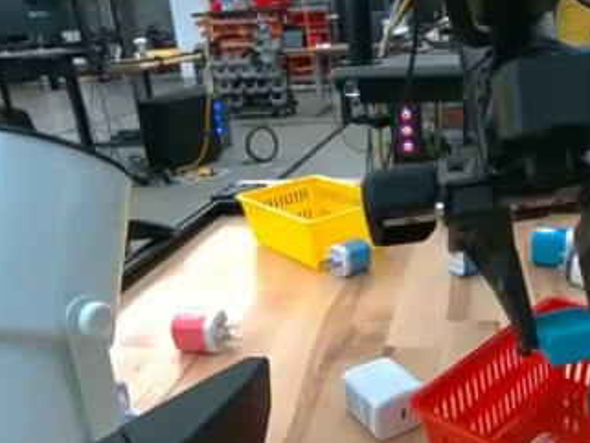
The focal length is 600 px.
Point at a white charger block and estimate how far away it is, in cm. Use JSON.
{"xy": [381, 385], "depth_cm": 36.3}
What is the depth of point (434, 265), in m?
0.593
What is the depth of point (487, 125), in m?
0.299
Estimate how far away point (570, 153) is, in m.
0.302
